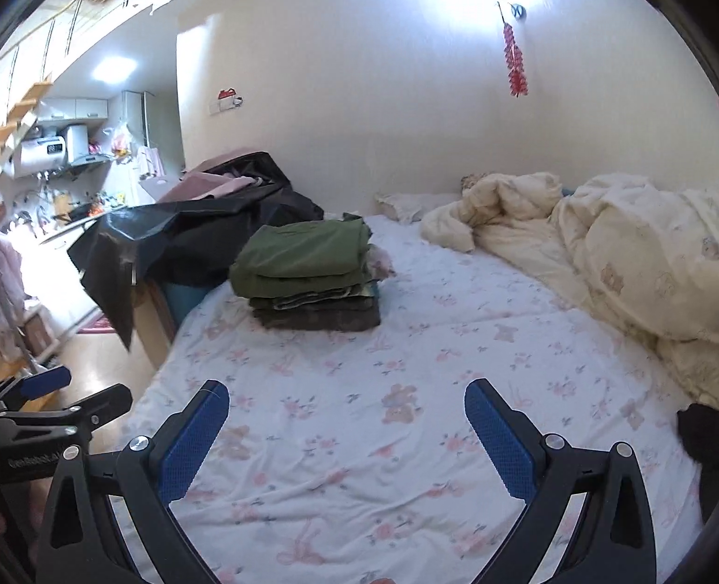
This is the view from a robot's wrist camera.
[request] Which is nearest the camera out of the point at (133, 430) and the black cover at (191, 233)?
[reply] The point at (133, 430).
[request] Which is nearest the camera out of the point at (488, 328) and the point at (321, 198)?
[reply] The point at (488, 328).
[request] Which is nearest the camera out of the point at (304, 453) and the point at (544, 157)?
[reply] The point at (304, 453).
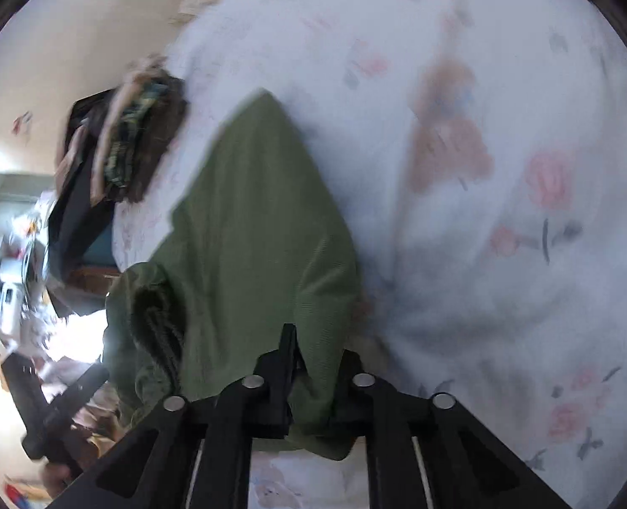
[request] Which is nearest the camera out of the green pants at (256, 237) and the point at (251, 403)?
[reply] The point at (251, 403).
[request] Which is nearest the camera out of the point at (308, 63) and the point at (441, 221)?
[reply] The point at (441, 221).
[request] Which is nearest the camera out of the point at (463, 141) and the point at (203, 63)?
[reply] The point at (463, 141).
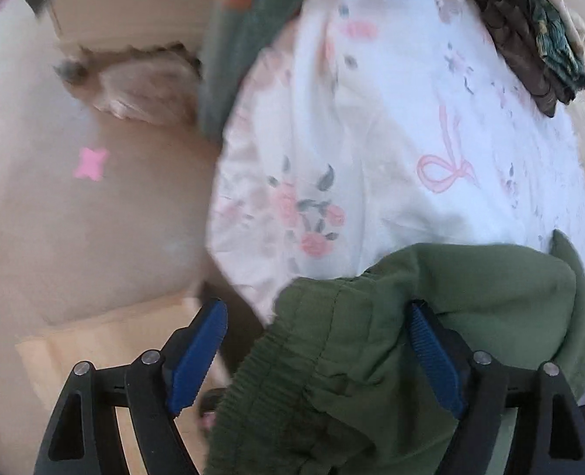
[request] Which is nearest the camera out of the elastic waistband at (279, 370) and the point at (132, 61)?
[reply] The elastic waistband at (279, 370).
[request] Which is nearest the camera out of the point at (177, 370) and the point at (400, 126)?
[reply] The point at (177, 370).
[request] Which is nearest the camera out of the point at (200, 205) and the point at (311, 392)?
[reply] The point at (311, 392).
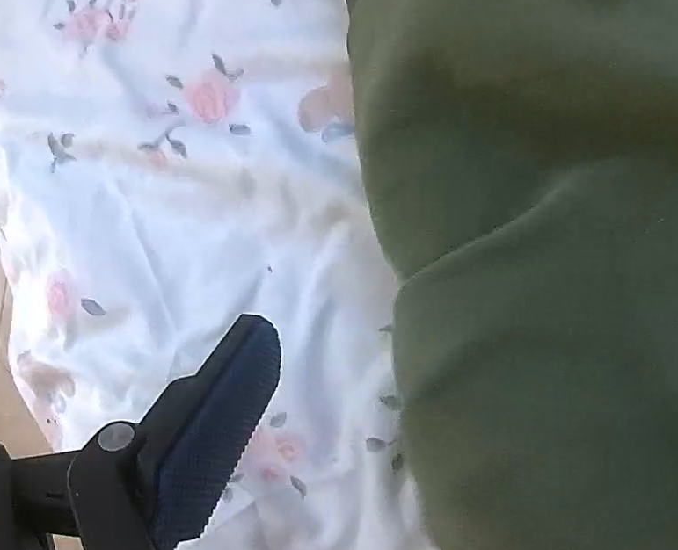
[request] Which is nearest the camera out of the point at (602, 108) and the point at (154, 173)?
[reply] The point at (602, 108).
[request] Which is nearest the camera out of the point at (218, 418) and the white floral bedsheet at (146, 68)?
[reply] The point at (218, 418).
[request] Which is nearest the camera out of the point at (408, 148) and the point at (664, 181)?
[reply] The point at (664, 181).
